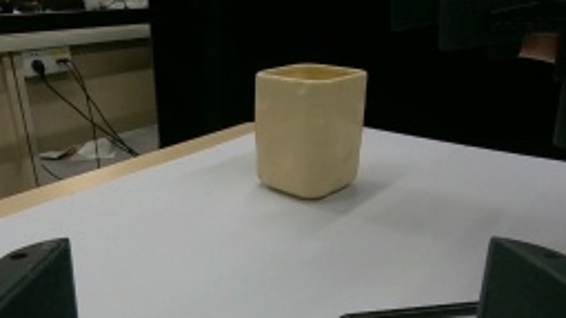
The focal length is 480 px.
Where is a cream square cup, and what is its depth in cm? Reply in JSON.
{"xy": [309, 94], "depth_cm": 40.3}
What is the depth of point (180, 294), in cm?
31.8
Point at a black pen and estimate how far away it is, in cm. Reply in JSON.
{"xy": [456, 310], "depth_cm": 29.2}
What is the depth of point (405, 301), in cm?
30.6
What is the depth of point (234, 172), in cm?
52.3
